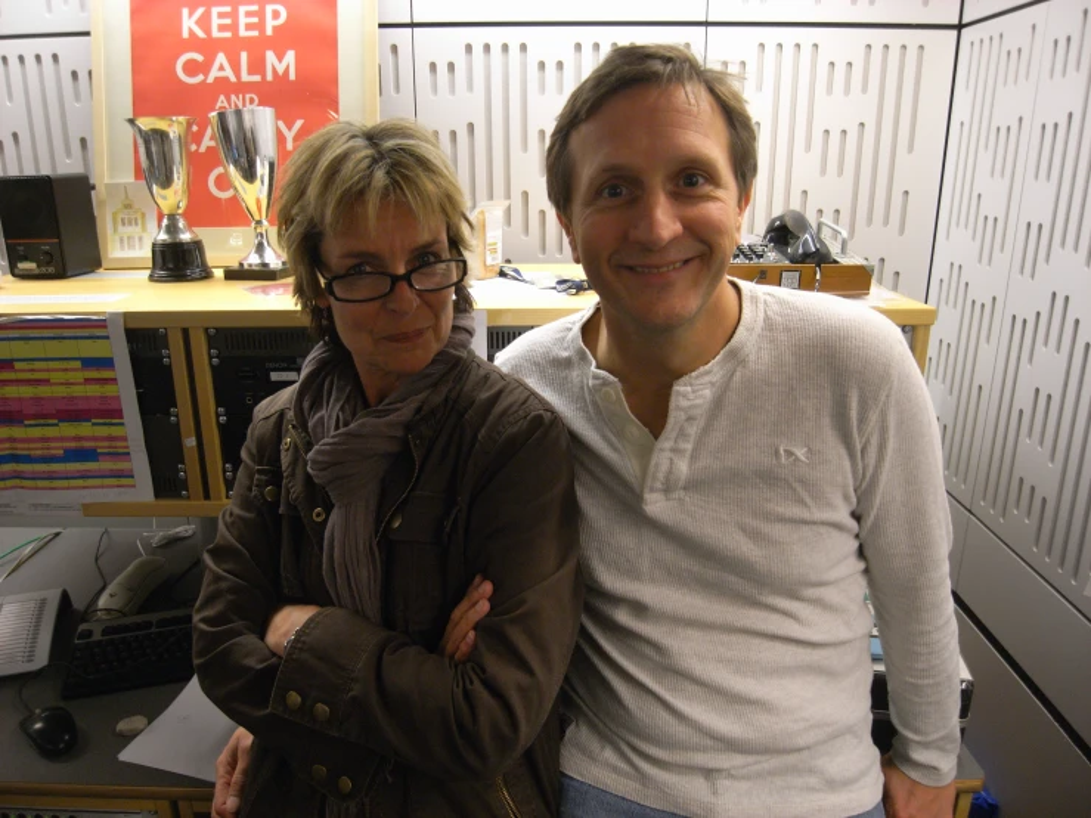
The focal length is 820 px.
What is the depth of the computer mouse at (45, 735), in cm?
127.7
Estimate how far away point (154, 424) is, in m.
1.353
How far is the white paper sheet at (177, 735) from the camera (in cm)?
129.5
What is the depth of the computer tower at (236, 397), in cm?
133.7
